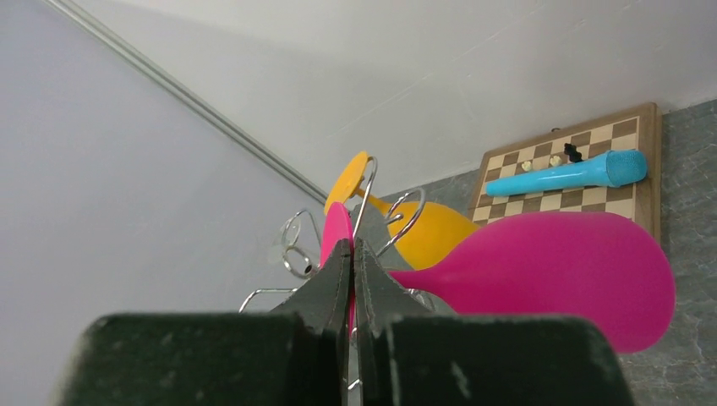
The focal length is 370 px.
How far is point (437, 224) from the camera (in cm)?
37.3
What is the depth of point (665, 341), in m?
0.383
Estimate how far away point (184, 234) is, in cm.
87.8
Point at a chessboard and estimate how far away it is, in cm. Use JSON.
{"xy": [628, 130], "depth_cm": 53.2}
